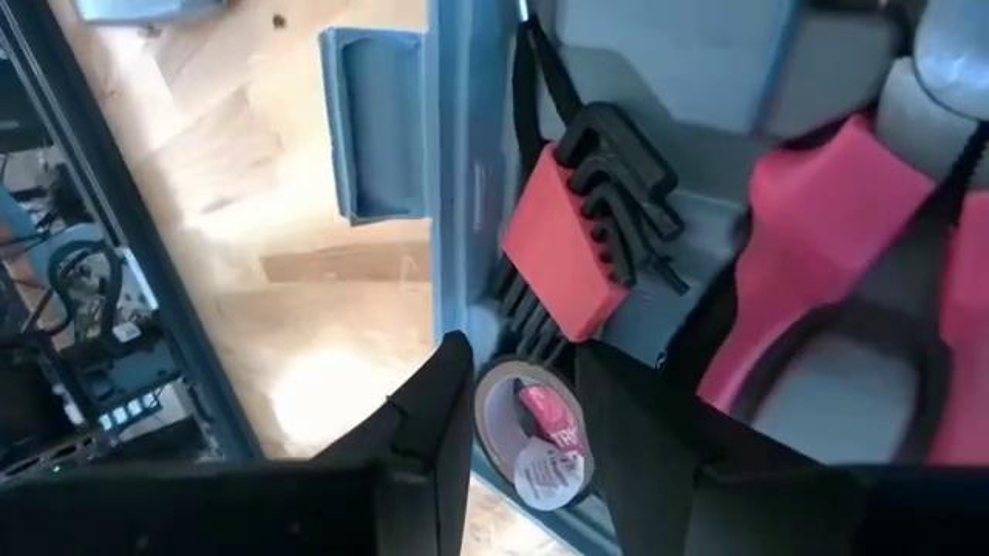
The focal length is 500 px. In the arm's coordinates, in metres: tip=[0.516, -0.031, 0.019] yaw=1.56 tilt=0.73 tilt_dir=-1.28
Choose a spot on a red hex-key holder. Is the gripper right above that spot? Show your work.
Red hex-key holder: at (580, 232)
Spot straight below the gripper: (565, 342)
Gap right in the image ≈ 0.001 m
Gap up in the image ≈ 0.029 m
Image right, in the arm's axes = (cos(yaw), sin(yaw)) = (cos(1.56), sin(1.56)) = (0.011, 1.000)
Image up, in the arm's axes = (-sin(yaw), cos(yaw)) = (-1.000, 0.011)
Move = gap right × image right + gap up × image up = 0.001 × (0.011, 1.000) + 0.029 × (-1.000, 0.011) = (-0.029, 0.001) m
New position = tip + move = (0.516, -0.031) + (-0.029, 0.001) = (0.487, -0.030) m
Distance to move = √((-0.029)² + 0.001²) = 0.029 m
Lined up (within 0.02 m)? 0.029 ≥ 0.02, so no
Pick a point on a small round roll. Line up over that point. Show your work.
Small round roll: at (526, 430)
Spot straight below the gripper: (565, 342)
Gap right in the image ≈ -0.008 m
Gap up in the image ≈ -0.032 m
Image right, in the arm's axes = (cos(yaw), sin(yaw)) = (cos(1.56), sin(1.56)) = (0.011, 1.000)
Image up, in the arm's axes = (-sin(yaw), cos(yaw)) = (-1.000, 0.011)
Move = gap right × image right + gap up × image up = -0.008 × (0.011, 1.000) + (-0.032) × (-1.000, 0.011) = (0.032, -0.008) m
New position = tip + move = (0.516, -0.031) + (0.032, -0.008) = (0.548, -0.039) m
Distance to move = √(0.032² + (-0.008)²) = 0.033 m
Lined up to begin with (within 0.02 m)? 0.033 ≥ 0.02, so no
